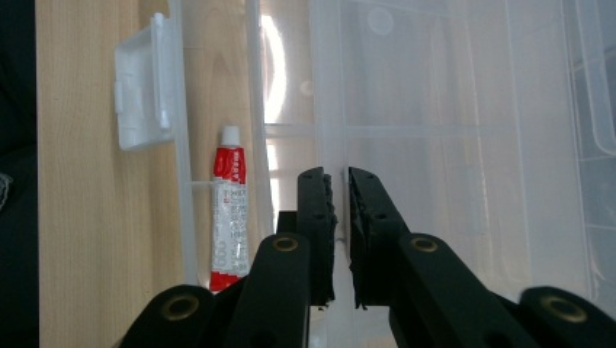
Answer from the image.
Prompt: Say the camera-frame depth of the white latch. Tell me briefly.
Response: 20 cm.

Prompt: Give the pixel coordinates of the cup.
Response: I can't find the cup in this picture.

